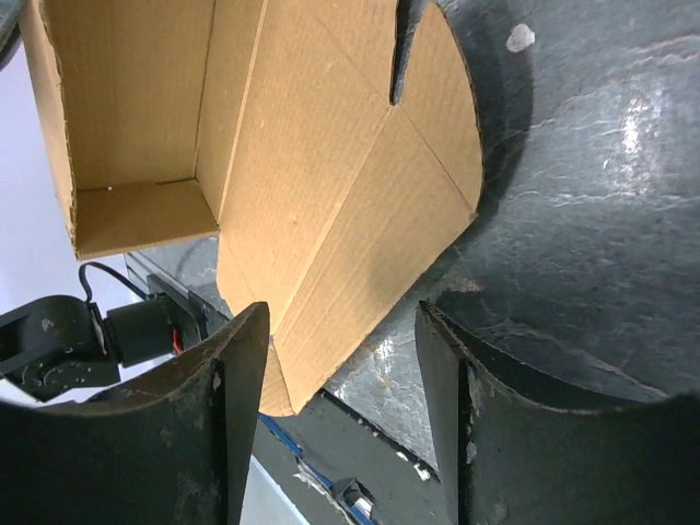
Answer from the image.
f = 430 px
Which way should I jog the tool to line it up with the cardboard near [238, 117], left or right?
Left
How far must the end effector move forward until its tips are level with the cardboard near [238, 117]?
Around 13.0 cm
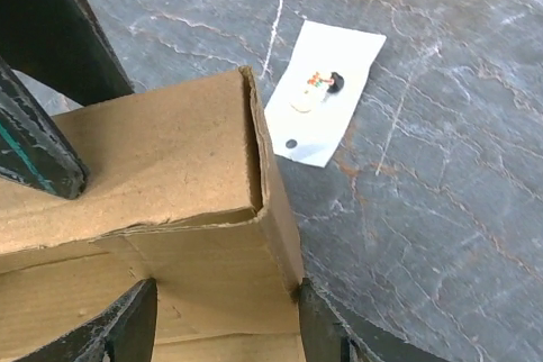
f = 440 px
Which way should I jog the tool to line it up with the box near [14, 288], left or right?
Left
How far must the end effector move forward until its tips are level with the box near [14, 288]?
Around 3.9 cm
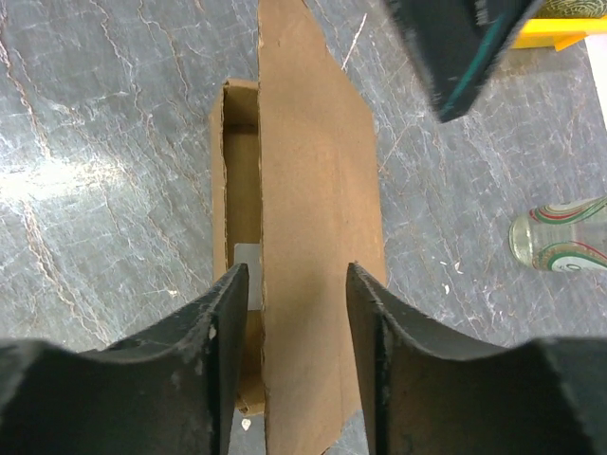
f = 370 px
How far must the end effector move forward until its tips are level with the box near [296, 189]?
Around 3.2 cm
